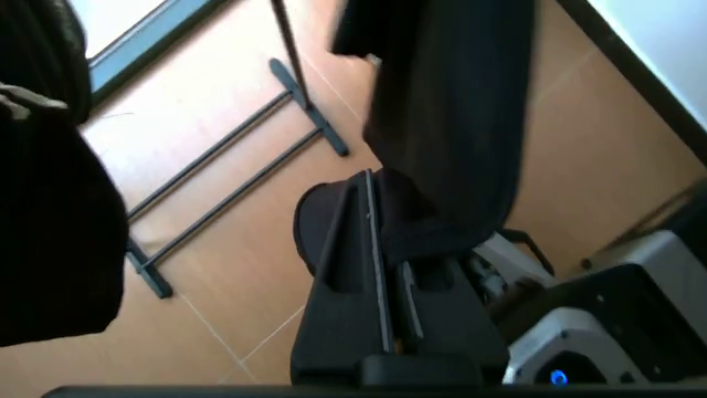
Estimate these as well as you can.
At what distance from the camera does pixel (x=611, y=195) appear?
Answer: 128.2 centimetres
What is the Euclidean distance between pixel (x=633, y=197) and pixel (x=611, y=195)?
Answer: 8.9 centimetres
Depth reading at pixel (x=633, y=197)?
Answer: 129.1 centimetres
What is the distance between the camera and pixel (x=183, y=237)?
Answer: 118.5 centimetres
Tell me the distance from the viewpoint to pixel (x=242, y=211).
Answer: 120.6 centimetres
